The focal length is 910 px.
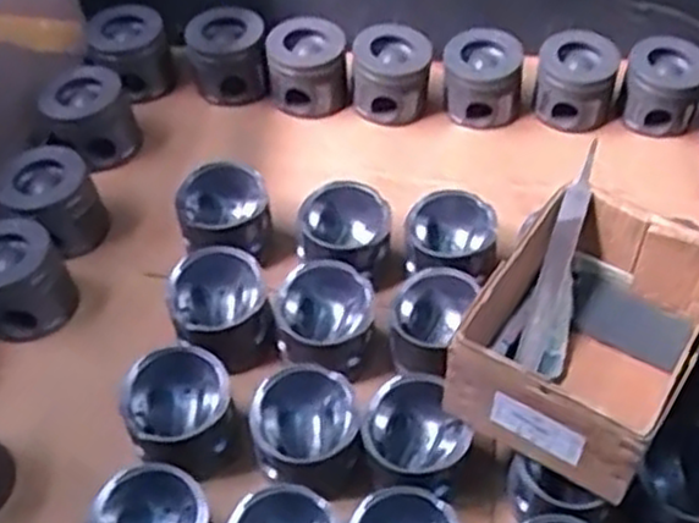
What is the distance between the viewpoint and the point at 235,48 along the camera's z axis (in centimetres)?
100.6

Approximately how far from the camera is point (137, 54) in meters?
1.001

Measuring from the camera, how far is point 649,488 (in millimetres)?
644

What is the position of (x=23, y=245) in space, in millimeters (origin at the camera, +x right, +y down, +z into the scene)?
(-283, -14, 817)

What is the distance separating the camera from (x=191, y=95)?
1024 millimetres

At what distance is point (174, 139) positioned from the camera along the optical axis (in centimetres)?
100.0

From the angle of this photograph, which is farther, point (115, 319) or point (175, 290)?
point (115, 319)

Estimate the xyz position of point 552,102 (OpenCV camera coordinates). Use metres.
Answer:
(0.217, -0.170, 0.968)

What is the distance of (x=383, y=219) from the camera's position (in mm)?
835

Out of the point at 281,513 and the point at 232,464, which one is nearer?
the point at 281,513

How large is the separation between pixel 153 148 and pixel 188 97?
2.83 inches

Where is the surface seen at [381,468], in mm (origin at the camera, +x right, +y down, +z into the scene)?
(25, 159, 694)

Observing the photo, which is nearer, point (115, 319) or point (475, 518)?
point (475, 518)

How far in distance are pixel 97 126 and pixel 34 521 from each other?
395 millimetres

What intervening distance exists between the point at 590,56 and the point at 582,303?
0.332 metres

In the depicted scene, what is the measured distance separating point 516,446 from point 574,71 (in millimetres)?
470

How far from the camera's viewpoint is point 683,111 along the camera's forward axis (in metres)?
0.954

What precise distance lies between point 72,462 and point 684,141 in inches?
27.31

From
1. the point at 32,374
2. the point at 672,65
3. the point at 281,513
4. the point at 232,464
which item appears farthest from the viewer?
the point at 672,65

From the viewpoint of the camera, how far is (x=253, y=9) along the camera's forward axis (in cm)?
98.4

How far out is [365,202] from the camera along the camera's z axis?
0.849m

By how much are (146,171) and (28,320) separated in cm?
24.1

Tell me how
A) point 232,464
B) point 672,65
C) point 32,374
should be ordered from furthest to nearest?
point 672,65
point 32,374
point 232,464
